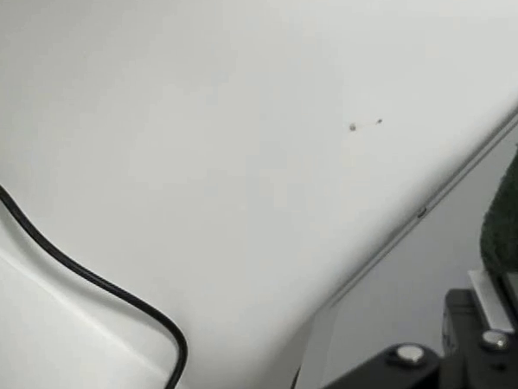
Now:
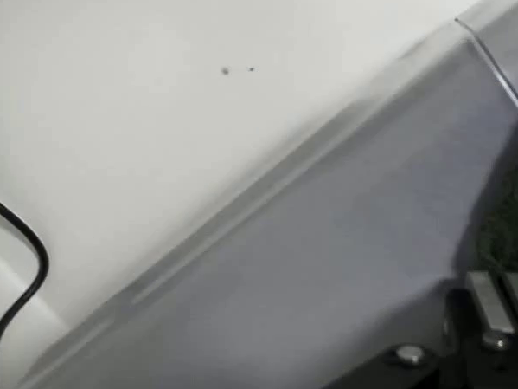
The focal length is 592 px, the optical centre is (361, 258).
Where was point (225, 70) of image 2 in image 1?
[353, 126]
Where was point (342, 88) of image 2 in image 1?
[474, 124]
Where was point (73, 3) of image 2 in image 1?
[190, 89]
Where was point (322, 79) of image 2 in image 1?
[452, 118]
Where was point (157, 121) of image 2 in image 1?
[286, 190]
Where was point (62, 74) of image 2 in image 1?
[185, 160]
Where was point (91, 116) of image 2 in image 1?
[218, 197]
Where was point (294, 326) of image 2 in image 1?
out of view
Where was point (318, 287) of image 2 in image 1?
out of view
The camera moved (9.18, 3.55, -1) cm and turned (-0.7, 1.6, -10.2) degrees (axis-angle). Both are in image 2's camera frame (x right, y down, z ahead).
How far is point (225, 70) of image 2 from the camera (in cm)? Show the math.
Match in image 1: (353, 126)
Lens distortion: small
With the camera's turn undone = (353, 126) rotated by (0.7, -1.6, 10.2) degrees = (361, 118)
Disparity in x = 361 − 225 = 136 px
Pixels from centre = 361 − 361 = 0 px
Depth = (focal length × move right − pixels from centre × move ahead) ÷ disparity = (592 × 9.18 − 0 × (-1)) ÷ 136 = (5434.56 − 0) ÷ 136 = 5434.56 ÷ 136 = 40.0 cm
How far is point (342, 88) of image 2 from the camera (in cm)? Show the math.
Match in image 1: (474, 124)
Lens distortion: small
With the camera's turn undone = (474, 124) rotated by (0.7, -1.6, 10.2) degrees = (480, 138)
Disparity in x = 480 − 342 = 138 px
Pixels from centre = 480 − 361 = 119 px
Depth = (focal length × move right − pixels from centre × move ahead) ÷ disparity = (592 × 9.18 − 119 × (-1)) ÷ 138 = (5434.56 − (-119)) ÷ 138 = 5553.56 ÷ 138 = 40.2 cm
